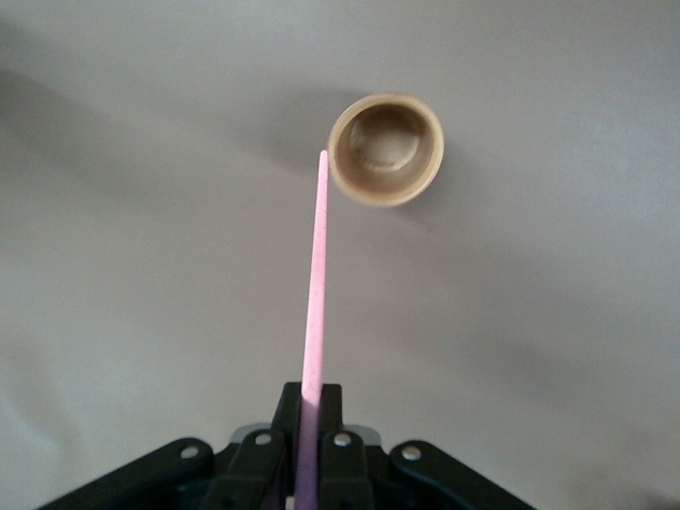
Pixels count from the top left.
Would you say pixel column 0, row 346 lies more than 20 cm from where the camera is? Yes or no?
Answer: Yes
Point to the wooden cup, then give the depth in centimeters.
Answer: column 385, row 149, 40.9 cm
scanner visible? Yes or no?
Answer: No
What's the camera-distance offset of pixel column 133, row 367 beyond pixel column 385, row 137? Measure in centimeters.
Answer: Looks like 14.0 cm.
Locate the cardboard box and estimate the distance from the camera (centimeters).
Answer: I can't see the cardboard box here.
